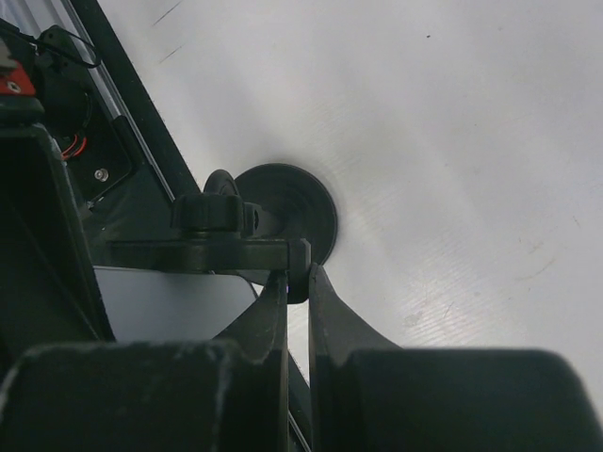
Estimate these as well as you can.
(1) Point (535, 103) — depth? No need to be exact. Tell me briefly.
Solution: Roughly 30 cm from the viewpoint.
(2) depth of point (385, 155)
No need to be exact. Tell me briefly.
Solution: Maybe 33 cm.
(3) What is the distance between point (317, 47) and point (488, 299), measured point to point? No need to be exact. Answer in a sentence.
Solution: It comes to 27 cm.
